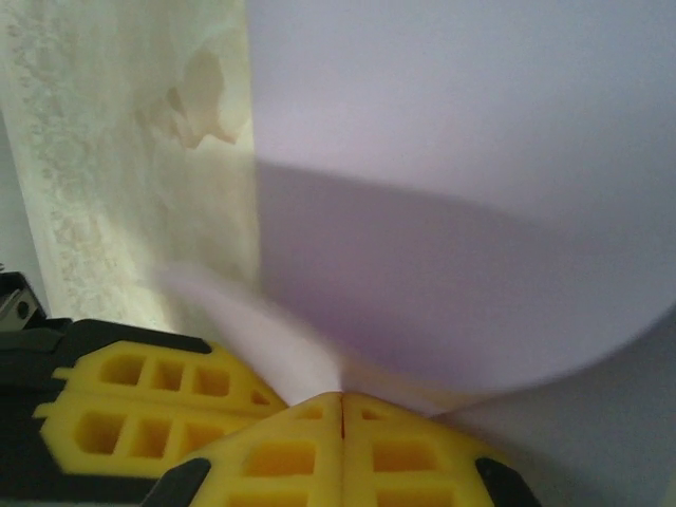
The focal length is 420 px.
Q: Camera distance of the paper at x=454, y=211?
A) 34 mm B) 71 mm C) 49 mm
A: B)
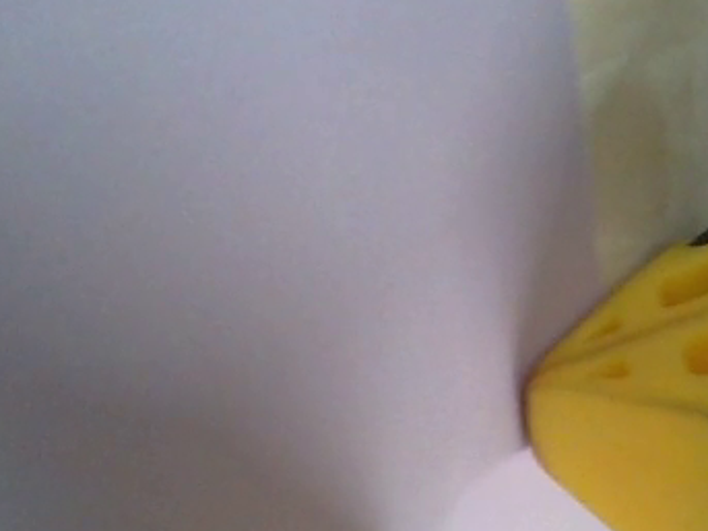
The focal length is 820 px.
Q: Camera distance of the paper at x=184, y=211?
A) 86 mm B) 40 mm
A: A)
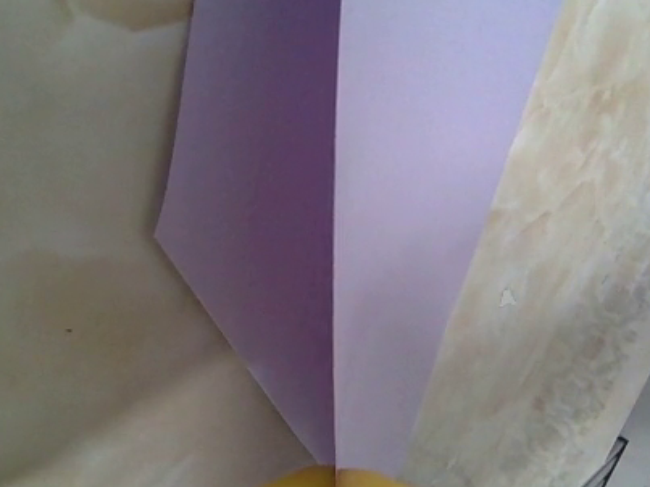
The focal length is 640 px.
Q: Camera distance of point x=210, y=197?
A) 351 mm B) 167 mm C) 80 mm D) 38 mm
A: C)
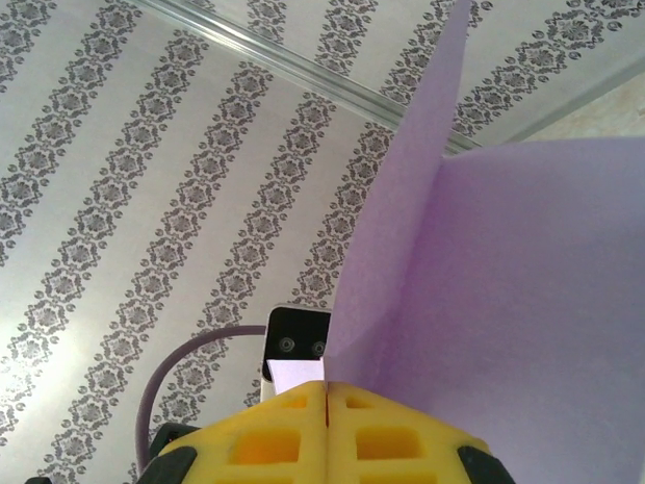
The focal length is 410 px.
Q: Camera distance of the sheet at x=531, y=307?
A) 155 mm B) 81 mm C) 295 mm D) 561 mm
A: A)
